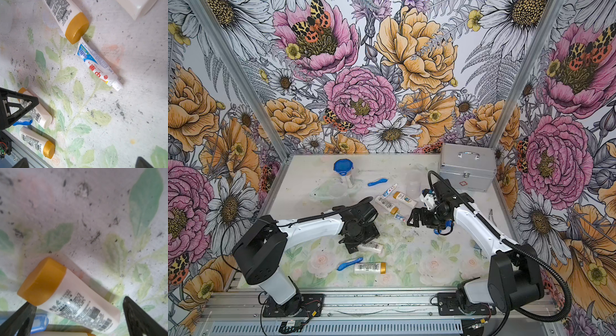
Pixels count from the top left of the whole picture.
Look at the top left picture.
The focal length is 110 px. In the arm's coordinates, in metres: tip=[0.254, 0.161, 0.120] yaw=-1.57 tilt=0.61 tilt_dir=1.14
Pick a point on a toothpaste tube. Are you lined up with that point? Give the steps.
Toothpaste tube: pixel (98, 65)
Where the gripper would land if lowered straight down: (117, 118)
Error right in the picture ≈ -0.032 m
Error up in the picture ≈ 0.082 m
Picture right, in the arm's axes = (cos(yaw), sin(yaw)) = (cos(-1.57), sin(-1.57)) = (0.001, -1.000)
Picture up, in the arm's axes = (-sin(yaw), cos(yaw)) = (1.000, 0.001)
Move = error right * picture right + error up * picture up = -0.032 * (0.001, -1.000) + 0.082 * (1.000, 0.001) = (0.082, 0.032) m
Target = tip + move = (0.254, 0.161) + (0.082, 0.032) = (0.336, 0.193) m
Length of the move = sqrt(0.082^2 + 0.032^2) = 0.088 m
Lined up (within 0.02 m)? 0.088 >= 0.02, so no
